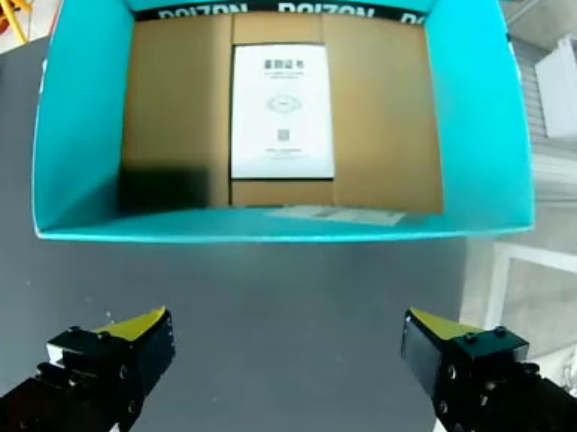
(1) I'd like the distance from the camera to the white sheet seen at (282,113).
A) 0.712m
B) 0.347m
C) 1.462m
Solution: B)
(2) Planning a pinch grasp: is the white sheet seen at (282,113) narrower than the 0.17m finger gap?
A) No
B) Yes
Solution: B)
